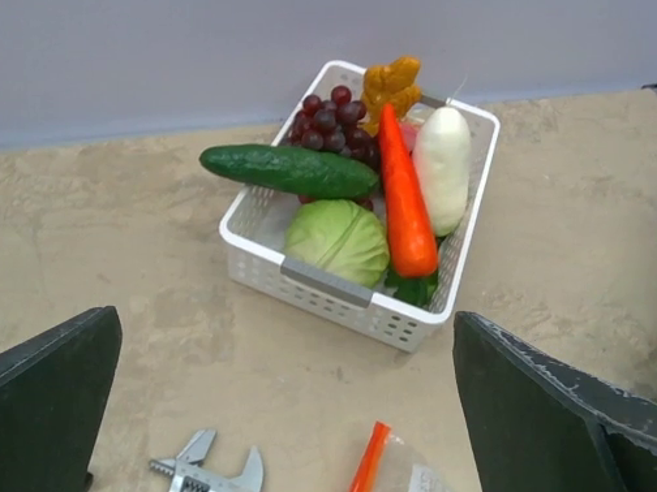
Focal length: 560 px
**Is it pixel (249, 86) or pixel (204, 284) that's farther from the camera?
A: pixel (249, 86)
B: pixel (204, 284)**
A

**Looking at this photo, what's the depth of pixel (389, 203)?
A: 113 mm
B: 245 mm
C: 532 mm
D: 52 mm**
C

**How far is pixel (389, 203) to pixel (128, 220)?
A: 559 mm
B: 386 mm
C: 267 mm**
C

